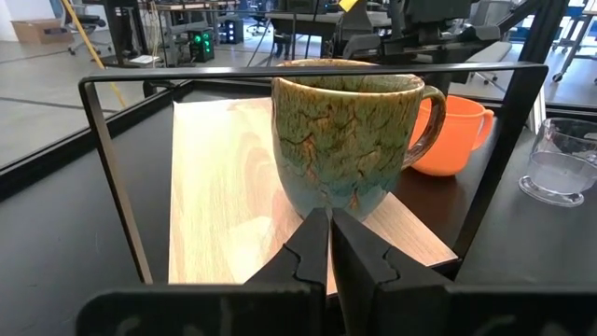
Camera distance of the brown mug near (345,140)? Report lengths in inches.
7.1 in.

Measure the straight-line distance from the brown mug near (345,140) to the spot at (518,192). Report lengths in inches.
13.4 in.

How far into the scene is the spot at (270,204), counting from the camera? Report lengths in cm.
27.0 cm.

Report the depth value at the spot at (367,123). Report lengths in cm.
17.6 cm.

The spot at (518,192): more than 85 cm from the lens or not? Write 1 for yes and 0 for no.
0

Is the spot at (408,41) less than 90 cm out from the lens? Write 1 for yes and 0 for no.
1

